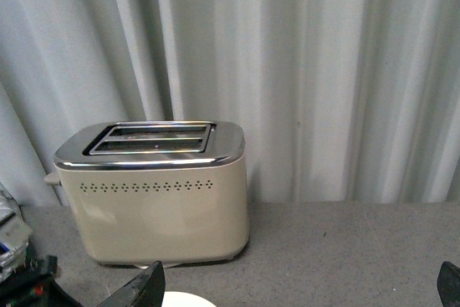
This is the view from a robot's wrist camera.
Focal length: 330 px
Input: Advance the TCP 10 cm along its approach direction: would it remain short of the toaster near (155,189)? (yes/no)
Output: Yes.
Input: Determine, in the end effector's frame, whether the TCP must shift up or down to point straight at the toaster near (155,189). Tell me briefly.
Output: It's down in the gripper's frame.
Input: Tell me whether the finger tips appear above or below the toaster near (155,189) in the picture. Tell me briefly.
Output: The finger tips appear below the toaster near (155,189) in the picture.
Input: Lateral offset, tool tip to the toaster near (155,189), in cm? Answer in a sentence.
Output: The side offset from the fingertips to the toaster near (155,189) works out to 15.3 cm to the left.
